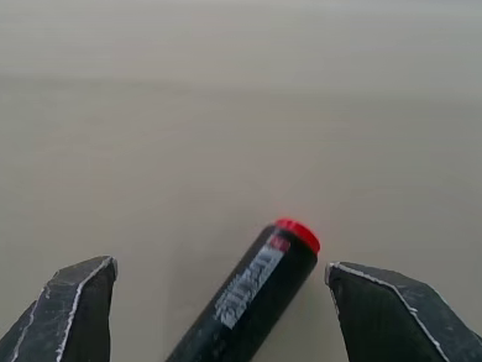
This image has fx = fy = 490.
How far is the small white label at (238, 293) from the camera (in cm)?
13.6
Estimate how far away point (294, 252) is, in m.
0.134
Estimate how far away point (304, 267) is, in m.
0.135
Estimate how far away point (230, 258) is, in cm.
14.7
